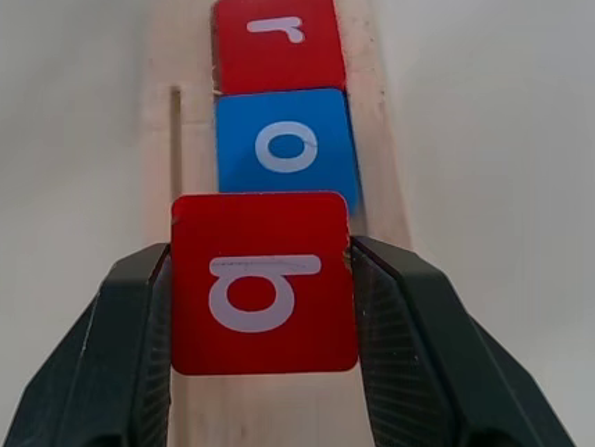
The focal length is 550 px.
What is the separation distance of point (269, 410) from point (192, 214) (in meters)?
0.04

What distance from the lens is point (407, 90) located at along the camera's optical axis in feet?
0.52

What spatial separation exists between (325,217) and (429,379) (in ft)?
0.13

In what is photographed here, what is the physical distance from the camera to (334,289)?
0.10 m

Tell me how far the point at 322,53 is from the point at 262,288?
70 mm

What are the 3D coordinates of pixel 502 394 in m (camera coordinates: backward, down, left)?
(-0.063, 0.019, -0.022)

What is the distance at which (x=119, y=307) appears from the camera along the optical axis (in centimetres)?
7.0

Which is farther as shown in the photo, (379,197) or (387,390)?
(379,197)

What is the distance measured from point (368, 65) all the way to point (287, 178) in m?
0.04

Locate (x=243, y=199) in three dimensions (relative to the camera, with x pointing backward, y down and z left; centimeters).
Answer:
(-9.8, -0.4, 1.0)

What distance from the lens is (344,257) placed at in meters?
0.10

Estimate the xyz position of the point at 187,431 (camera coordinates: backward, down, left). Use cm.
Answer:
(-10.9, 4.2, 2.2)

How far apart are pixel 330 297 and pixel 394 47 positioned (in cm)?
9.6

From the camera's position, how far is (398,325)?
7.4cm

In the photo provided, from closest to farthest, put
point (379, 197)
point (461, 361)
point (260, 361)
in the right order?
point (461, 361), point (260, 361), point (379, 197)

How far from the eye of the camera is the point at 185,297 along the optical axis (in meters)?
0.09

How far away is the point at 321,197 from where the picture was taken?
99mm

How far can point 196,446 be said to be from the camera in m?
0.11

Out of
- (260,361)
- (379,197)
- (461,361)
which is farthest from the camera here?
(379,197)

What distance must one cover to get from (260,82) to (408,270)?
7.2 cm

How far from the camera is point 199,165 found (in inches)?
5.38

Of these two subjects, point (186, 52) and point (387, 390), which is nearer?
point (387, 390)

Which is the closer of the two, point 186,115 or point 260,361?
point 260,361
